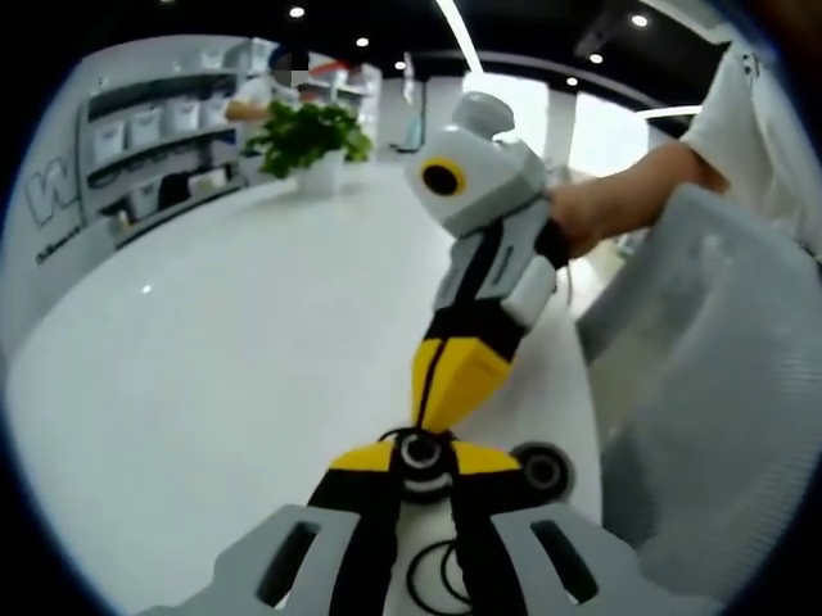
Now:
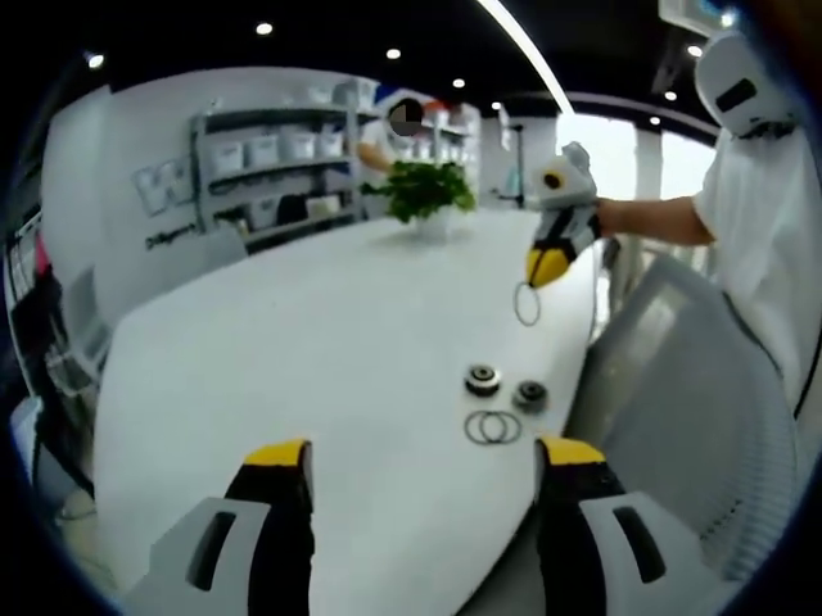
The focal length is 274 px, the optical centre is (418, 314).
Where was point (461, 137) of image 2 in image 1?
[359, 97]
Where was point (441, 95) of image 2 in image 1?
[341, 55]
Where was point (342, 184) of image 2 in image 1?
[229, 156]
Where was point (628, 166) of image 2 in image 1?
[538, 123]
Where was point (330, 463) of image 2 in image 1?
out of view
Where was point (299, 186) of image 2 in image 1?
[183, 164]
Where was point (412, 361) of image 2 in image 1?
[266, 417]
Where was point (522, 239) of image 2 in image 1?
hidden
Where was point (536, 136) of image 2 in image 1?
[441, 94]
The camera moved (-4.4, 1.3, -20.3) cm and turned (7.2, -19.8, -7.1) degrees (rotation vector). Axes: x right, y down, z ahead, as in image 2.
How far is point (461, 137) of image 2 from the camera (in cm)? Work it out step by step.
In image 1: (359, 97)
Lens distortion: too large to triangulate
Estimated depth ≈ 363.7 cm
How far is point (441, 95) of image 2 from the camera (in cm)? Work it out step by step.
In image 1: (341, 55)
Lens distortion: too large to triangulate
Estimated depth ≈ 324.4 cm
